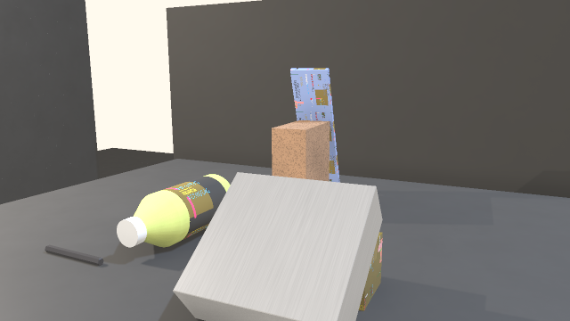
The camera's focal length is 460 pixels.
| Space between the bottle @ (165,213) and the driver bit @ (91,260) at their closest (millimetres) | 24 |
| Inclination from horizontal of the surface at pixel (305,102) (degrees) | 69 |
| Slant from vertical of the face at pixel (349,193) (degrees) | 54 |
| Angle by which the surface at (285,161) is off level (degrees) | 90 |
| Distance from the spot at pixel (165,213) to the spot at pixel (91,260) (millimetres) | 89 |
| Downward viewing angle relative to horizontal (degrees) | 11 |
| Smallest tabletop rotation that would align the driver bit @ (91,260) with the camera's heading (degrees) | 63 |
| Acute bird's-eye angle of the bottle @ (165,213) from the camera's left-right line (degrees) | 63 |
